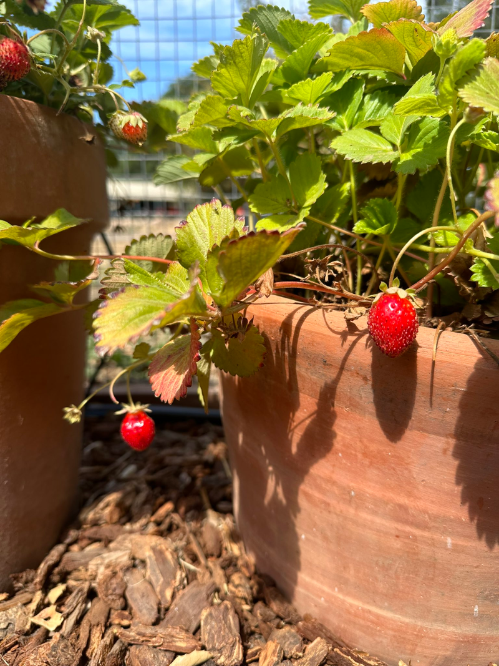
<question>In this photo, does the spot at [18, 525] lie less than 500 millimetres from the point the shot was taken from? Answer yes or no.</question>
<answer>Yes</answer>
<question>In this photo, does the spot at [433, 547] lie less than 620 millimetres from the point the shot was taken from? Answer yes or no.</question>
<answer>Yes</answer>
<question>In this photo, does the ripe red strawberry seen at [392, 321] lie less than 110 millimetres from the point the shot was taken from? Answer yes or no.</question>
<answer>No</answer>
<question>In this photo, does the red stem seen at [319, 289] lie less than 540 millimetres from the point the shot was taken from? Answer yes or no.</question>
<answer>Yes</answer>
<question>In this photo, does the plant stem seen at [355, 221] lie less than 600 millimetres from the point the shot was taken from? Answer yes or no.</question>
<answer>Yes</answer>
<question>In this photo, does the green strawberry leaf seen at [147, 308] lie less than 410 millimetres from the point the shot was taken from? Answer yes or no.</question>
<answer>Yes</answer>
<question>In this photo, does the sunlit leaf seen at [205, 232] lie less than 200 millimetres from the point the shot was taken from? Answer yes or no.</question>
<answer>No</answer>
<question>How far are the sunlit leaf seen at [205, 232] and the ripe red strawberry seen at [392, 321] from each other (mm)? Reply in plain English.</question>
<answer>The sunlit leaf seen at [205, 232] and the ripe red strawberry seen at [392, 321] are 82 millimetres apart.</answer>
